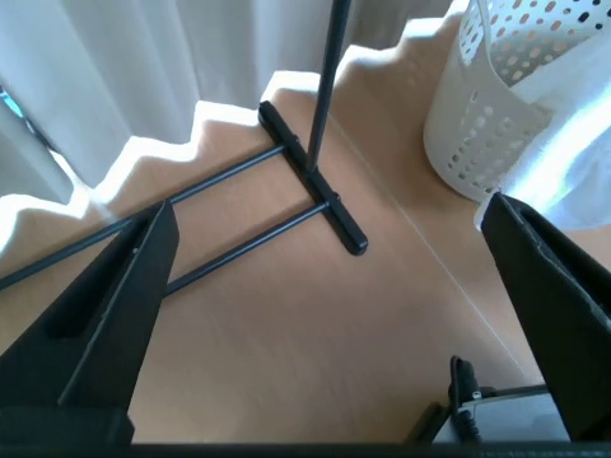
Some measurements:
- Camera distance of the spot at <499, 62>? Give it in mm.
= 942
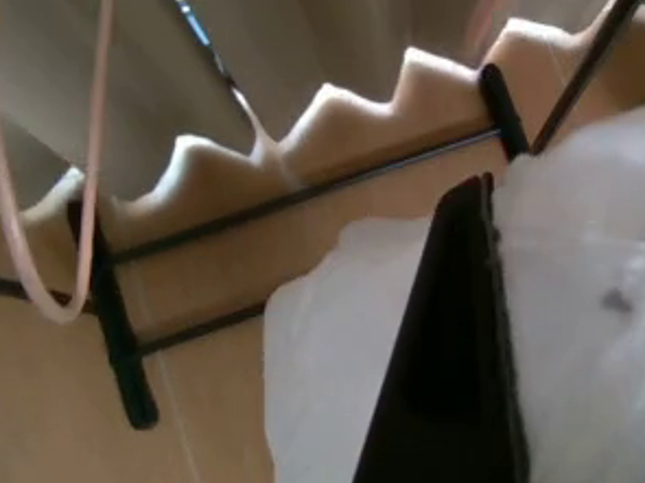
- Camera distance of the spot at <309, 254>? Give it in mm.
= 1266
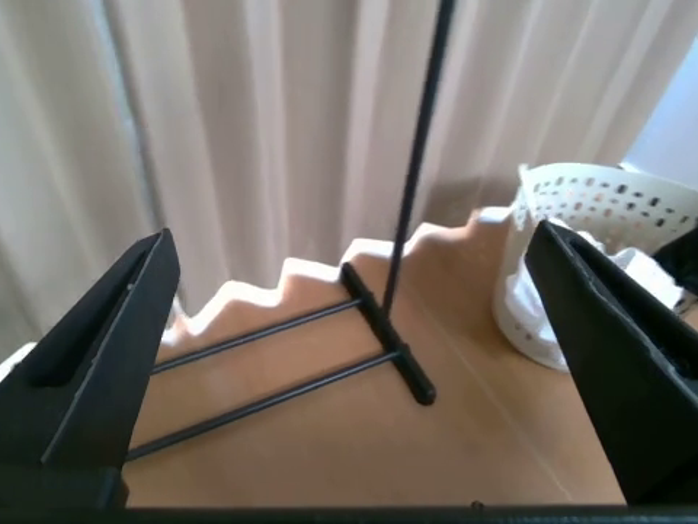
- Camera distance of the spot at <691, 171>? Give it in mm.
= 1354
